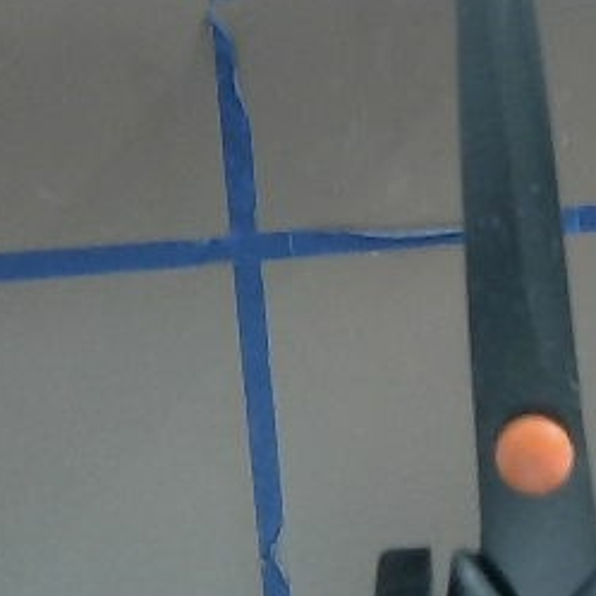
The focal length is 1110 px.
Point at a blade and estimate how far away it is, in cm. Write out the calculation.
Location: (537, 539)
Edges: (465, 219), (558, 208)
Size in pixels = √((558 - 465)² + (219 - 208)²) = 94 px
Real size ≈ 1.2 cm
Depth = focal length × real size / size in pixels = 1110 × 1.2 / 94 = 14.2 cm
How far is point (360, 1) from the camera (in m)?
0.404
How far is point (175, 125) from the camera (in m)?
0.399
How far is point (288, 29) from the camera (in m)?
0.402
